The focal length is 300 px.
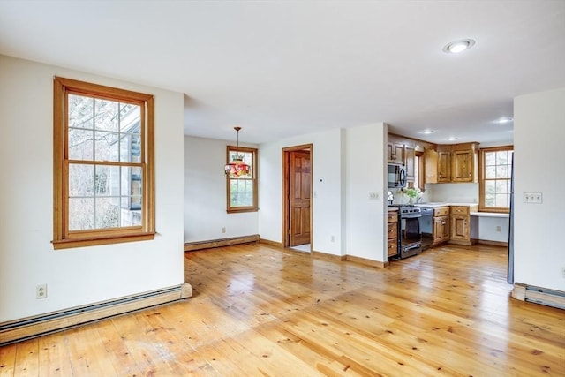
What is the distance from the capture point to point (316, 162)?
5602 mm

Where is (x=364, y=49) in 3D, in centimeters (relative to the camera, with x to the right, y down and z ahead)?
(62, -106, 226)

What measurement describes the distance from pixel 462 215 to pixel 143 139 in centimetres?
645

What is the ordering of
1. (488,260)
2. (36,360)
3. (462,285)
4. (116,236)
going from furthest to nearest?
1. (488,260)
2. (462,285)
3. (116,236)
4. (36,360)

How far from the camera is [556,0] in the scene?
167 cm

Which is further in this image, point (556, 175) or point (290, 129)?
point (290, 129)

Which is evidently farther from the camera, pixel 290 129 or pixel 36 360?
pixel 290 129

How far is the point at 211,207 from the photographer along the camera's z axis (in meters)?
6.23

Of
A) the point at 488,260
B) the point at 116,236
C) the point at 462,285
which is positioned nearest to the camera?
the point at 116,236

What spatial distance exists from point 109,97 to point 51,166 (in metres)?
0.85

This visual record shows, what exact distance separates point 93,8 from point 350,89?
2338 mm

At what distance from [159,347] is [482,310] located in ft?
10.2

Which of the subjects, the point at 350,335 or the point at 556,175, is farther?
the point at 556,175

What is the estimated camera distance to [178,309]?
10.2 ft

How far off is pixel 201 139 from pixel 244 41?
4.20m

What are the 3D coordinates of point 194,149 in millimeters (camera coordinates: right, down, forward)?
(-1786, -790, 6020)

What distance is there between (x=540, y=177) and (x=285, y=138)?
4.18 meters

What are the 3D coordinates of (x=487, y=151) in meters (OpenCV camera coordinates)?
(4.59, -0.83, 6.62)

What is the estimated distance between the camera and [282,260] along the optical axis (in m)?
5.19

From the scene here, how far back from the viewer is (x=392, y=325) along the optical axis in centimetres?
271

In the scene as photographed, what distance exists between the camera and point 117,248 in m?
2.93

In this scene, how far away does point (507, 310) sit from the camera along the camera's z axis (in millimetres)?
3045

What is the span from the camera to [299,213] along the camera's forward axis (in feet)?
21.7
